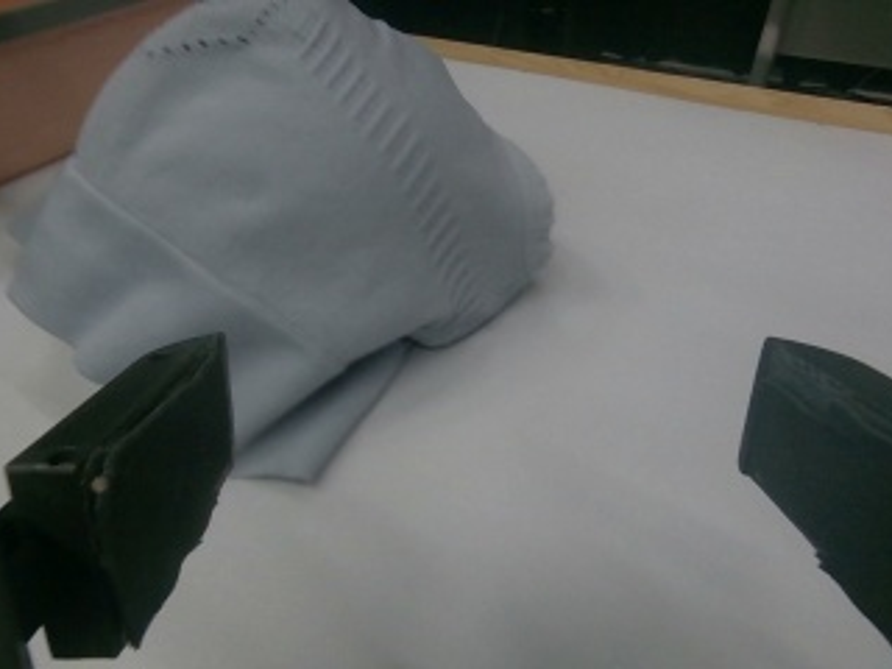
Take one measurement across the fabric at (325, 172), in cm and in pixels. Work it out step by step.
Actual span ~ 14.6 cm
Edges: (123, 367), (439, 64)
Apparent span = sqrt((439 - 123)**2 + (367 - 64)**2) = 438 px
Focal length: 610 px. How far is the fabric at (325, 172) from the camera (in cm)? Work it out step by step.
Depth = focal length * actual span / apparent span = 610 * 14.6 / 438 = 20.3 cm
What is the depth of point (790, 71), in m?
1.572
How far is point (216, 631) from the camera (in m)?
0.164
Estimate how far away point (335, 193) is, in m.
0.188
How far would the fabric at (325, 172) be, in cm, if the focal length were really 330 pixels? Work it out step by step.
Depth = focal length * actual span / apparent span = 330 * 14.6 / 438 = 11.0 cm
